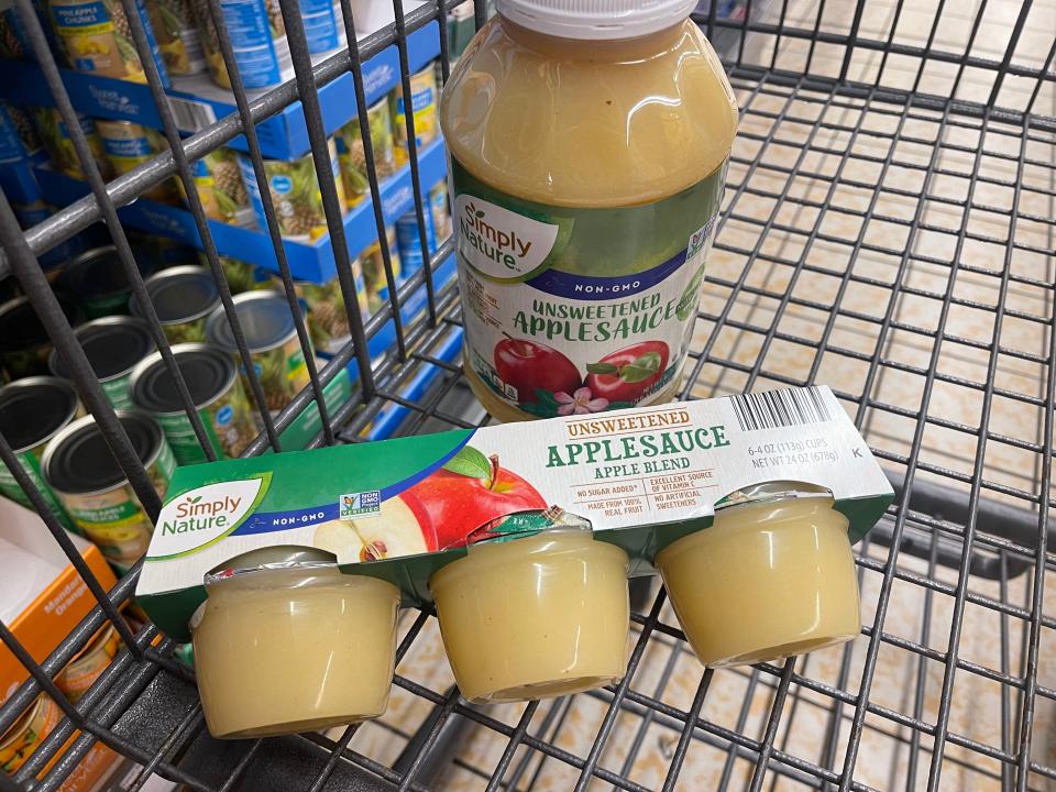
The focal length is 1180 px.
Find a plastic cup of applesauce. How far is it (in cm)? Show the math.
Position in the image: (292, 644)
Opposite edges: (195, 661), (395, 626)
Size in pixels = √((395 − 195)² + (661 − 626)²) = 203 px
Actual size ≈ 7.4 cm
Distance from the camera = focal length × actual size ÷ size in pixels = 1180 × 7.4 ÷ 203 = 43.0 cm
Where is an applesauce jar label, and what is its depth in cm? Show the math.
Position in the image: (581, 294)
Opposite edges: (464, 311), (702, 276)
Size in pixels = √((702 − 464)² + (311 − 276)²) = 241 px
Actual size ≈ 10.0 cm
Distance from the camera = focal length × actual size ÷ size in pixels = 1180 × 10.0 ÷ 241 = 49.0 cm
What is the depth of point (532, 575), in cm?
43.9
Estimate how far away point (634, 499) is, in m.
0.453
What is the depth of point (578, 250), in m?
0.465
